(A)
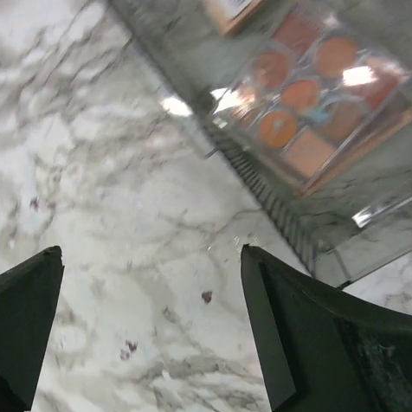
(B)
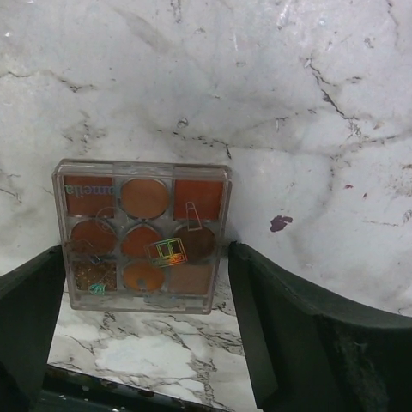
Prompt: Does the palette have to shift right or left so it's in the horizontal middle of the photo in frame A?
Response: left

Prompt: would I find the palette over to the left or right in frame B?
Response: left

